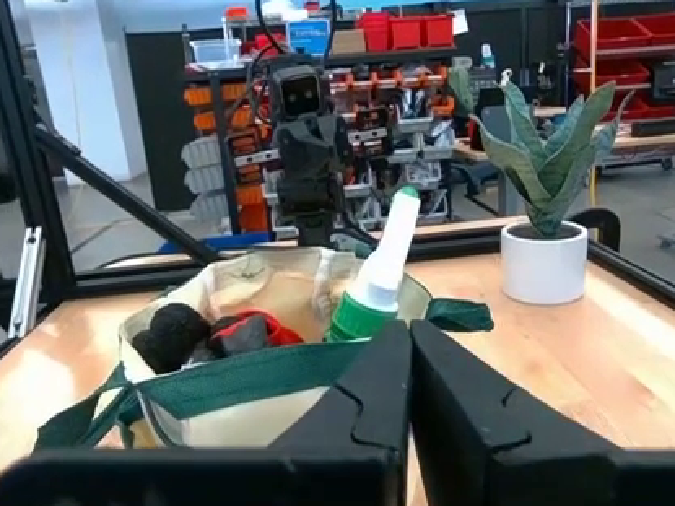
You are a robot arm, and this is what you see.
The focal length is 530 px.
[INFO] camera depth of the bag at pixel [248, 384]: 0.2 m
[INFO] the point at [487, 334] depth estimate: 0.5 m
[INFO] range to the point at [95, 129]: 5.0 m
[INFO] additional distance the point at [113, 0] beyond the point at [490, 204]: 1.3 m
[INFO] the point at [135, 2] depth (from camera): 4.8 m
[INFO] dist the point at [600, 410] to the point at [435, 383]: 0.4 m
